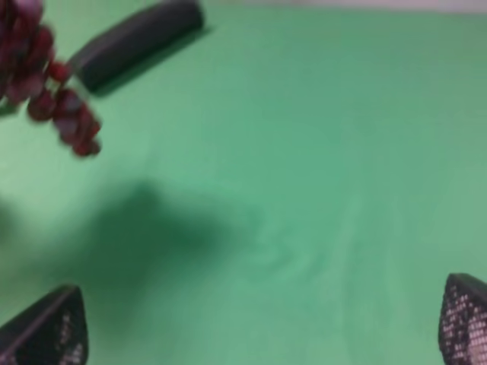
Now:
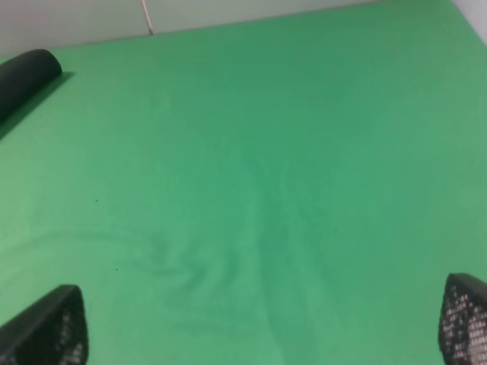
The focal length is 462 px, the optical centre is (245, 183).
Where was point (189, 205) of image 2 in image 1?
[292, 190]
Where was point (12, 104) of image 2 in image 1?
[152, 49]
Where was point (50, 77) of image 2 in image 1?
[191, 30]
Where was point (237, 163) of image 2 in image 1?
[352, 161]
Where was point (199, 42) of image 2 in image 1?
[342, 26]
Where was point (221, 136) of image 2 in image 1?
[342, 128]
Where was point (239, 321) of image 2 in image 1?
[316, 320]
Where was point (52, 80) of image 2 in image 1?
[191, 34]
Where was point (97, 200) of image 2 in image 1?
[207, 161]
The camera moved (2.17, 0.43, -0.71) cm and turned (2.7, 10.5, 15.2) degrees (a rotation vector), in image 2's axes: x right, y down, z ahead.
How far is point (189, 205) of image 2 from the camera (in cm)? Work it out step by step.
Match in image 1: (292, 190)
Lens distortion: small
With the camera's turn undone = (292, 190) rotated by (-2.7, -10.5, -15.2) degrees = (211, 210)
Parallax in x = 211 - 189 = 22 px
Pixels from centre = 211 - 245 = -34 px
Depth = (focal length * move right - pixels from centre * move ahead) / parallax = (462 * 2.17 - (-34) * (-0.71)) / 22 = (1002.54 - 24.14) / 22 = 978.4 / 22 = 44.5 cm
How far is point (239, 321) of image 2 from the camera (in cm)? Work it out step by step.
Match in image 1: (316, 320)
Lens distortion: small
With the camera's turn undone = (316, 320) rotated by (-2.7, -10.5, -15.2) degrees = (268, 329)
Parallax in x = 268 - 239 = 29 px
Pixels from centre = 268 - 245 = 23 px
Depth = (focal length * move right - pixels from centre * move ahead) / parallax = (462 * 2.17 - 23 * (-0.71)) / 29 = (1002.54 - (-16.33)) / 29 = 1018.87 / 29 = 35.1 cm
